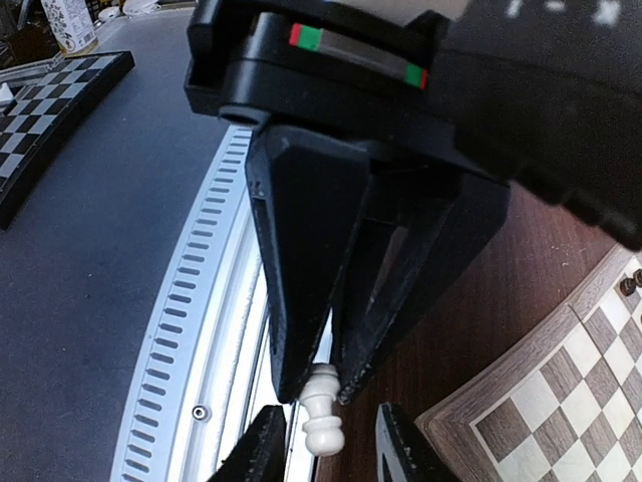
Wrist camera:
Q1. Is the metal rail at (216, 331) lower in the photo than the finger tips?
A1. No.

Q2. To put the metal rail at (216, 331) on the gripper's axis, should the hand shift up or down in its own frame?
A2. Go down.

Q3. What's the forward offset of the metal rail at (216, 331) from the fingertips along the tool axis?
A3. 10.9 centimeters more.

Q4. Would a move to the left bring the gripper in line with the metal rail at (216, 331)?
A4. Yes

